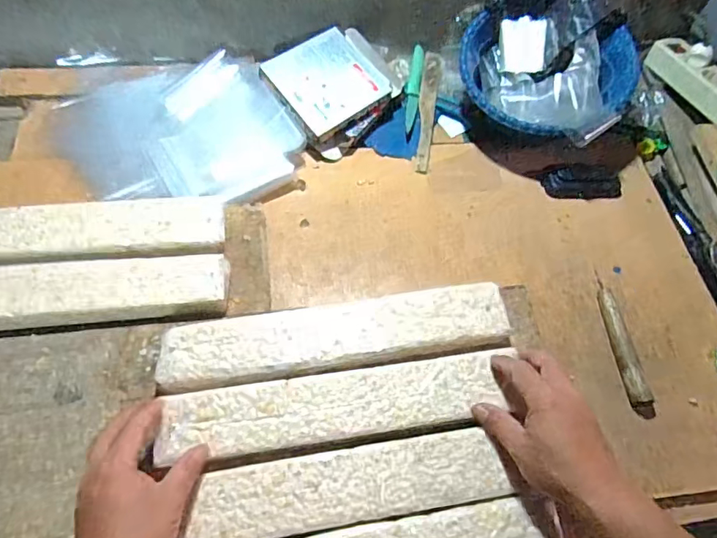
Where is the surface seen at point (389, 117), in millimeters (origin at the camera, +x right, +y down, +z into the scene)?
(47, -227, 758)

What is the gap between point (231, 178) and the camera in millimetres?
677

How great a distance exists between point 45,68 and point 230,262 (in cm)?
47.9

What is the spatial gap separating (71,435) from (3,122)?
1.699 feet

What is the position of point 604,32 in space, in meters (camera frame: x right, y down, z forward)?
(0.352, -0.339, 0.725)

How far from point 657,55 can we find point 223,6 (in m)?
0.691

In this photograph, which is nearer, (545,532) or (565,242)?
(545,532)

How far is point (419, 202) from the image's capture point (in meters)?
0.729

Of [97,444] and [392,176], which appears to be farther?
[392,176]

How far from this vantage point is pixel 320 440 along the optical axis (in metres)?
0.478

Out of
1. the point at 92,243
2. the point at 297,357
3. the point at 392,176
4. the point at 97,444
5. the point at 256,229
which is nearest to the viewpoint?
the point at 97,444

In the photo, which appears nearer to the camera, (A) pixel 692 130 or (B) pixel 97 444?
(B) pixel 97 444

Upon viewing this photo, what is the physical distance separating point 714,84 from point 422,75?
440mm

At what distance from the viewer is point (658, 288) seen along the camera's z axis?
649 millimetres

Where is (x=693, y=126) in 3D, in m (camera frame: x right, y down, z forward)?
(0.518, -0.221, 0.782)

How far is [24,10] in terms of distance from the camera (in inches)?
28.26

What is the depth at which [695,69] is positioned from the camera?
787 mm

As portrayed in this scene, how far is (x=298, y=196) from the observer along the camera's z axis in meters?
0.699

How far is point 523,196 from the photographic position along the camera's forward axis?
734 millimetres

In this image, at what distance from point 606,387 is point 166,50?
2.603 ft

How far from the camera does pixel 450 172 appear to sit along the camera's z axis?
2.454ft

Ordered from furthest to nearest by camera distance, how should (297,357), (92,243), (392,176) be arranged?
(392,176)
(92,243)
(297,357)

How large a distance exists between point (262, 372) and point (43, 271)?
0.272 metres
